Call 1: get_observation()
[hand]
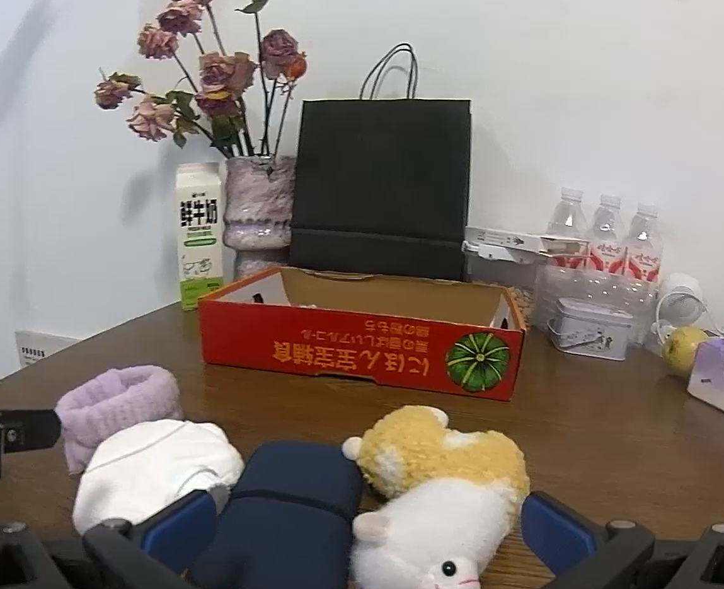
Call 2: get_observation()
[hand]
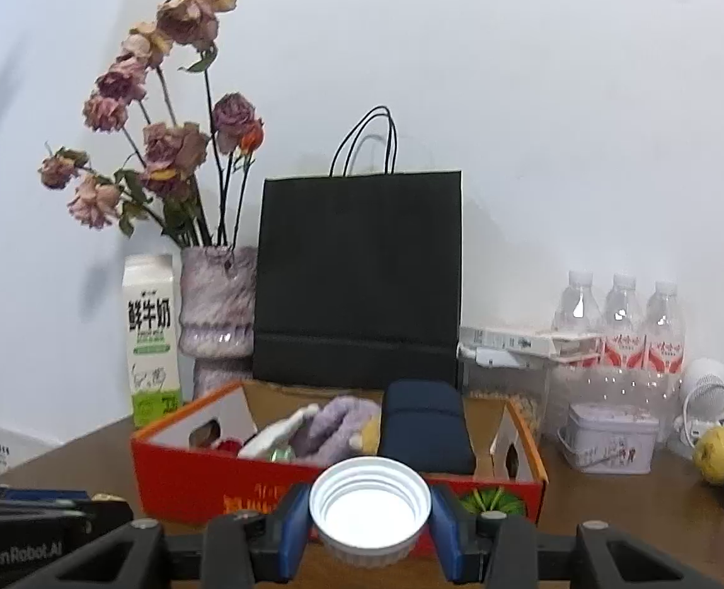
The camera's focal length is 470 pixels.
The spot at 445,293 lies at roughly 51.6 centimetres from the camera.
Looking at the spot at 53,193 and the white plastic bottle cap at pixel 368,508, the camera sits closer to the white plastic bottle cap at pixel 368,508.
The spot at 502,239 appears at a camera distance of 61.3 centimetres.
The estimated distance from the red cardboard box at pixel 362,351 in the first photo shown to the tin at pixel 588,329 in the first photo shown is 33.0 centimetres.
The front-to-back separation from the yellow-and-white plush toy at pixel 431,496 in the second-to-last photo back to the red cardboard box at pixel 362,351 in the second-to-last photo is 24.3 centimetres.
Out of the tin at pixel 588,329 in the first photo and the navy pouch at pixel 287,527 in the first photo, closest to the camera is the navy pouch.
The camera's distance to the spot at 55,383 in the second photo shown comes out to 84.9 centimetres.
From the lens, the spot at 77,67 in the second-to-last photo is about 90.2 centimetres away.
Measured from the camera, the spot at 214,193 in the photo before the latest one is 69.7 centimetres away.
